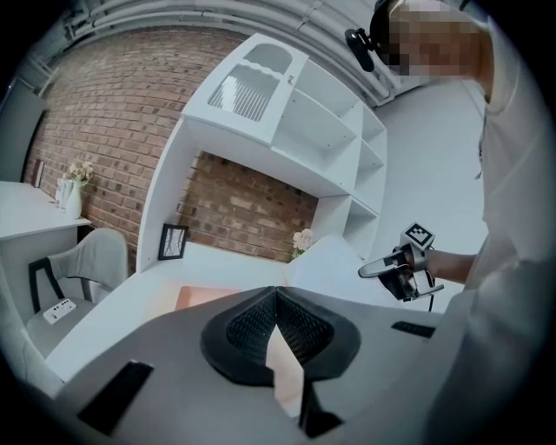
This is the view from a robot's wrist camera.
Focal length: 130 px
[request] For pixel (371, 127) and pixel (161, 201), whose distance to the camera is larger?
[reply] Pixel (371, 127)
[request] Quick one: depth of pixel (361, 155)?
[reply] 65.9 cm
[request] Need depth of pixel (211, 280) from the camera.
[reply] 45.9 cm
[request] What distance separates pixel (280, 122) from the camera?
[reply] 63.4 cm
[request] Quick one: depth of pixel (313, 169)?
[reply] 45.9 cm
